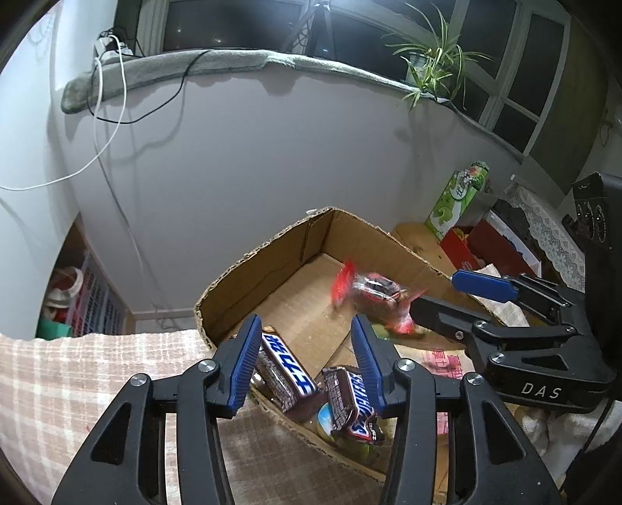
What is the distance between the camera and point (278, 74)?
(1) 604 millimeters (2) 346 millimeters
(2) 346 millimeters
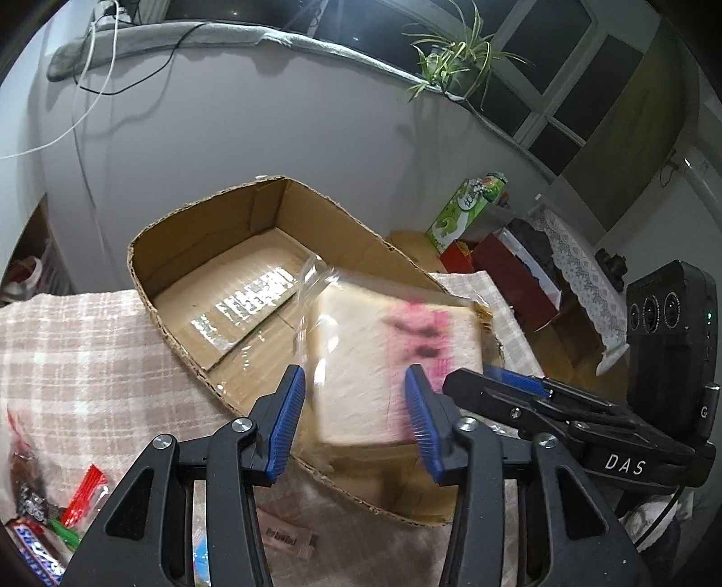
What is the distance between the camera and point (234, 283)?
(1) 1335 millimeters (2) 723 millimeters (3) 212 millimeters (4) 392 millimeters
(3) 212 millimeters
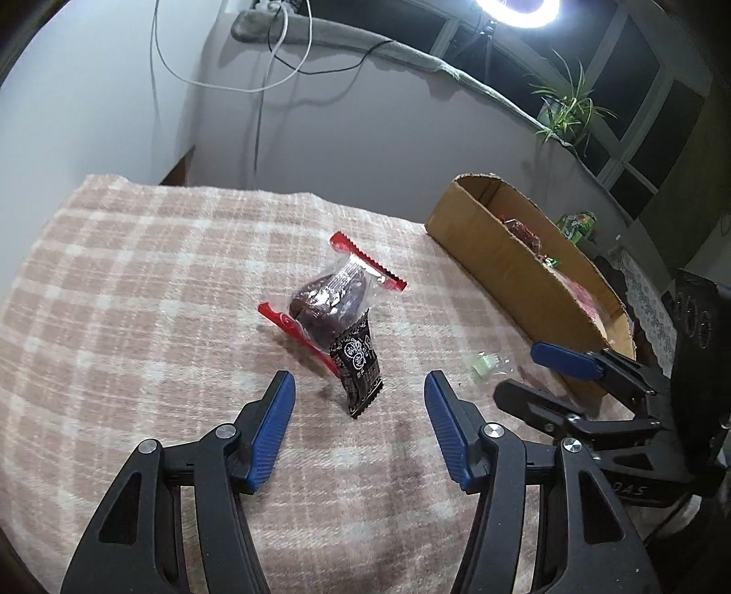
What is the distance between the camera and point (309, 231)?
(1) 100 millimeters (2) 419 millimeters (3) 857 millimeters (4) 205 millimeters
(4) 205 millimeters
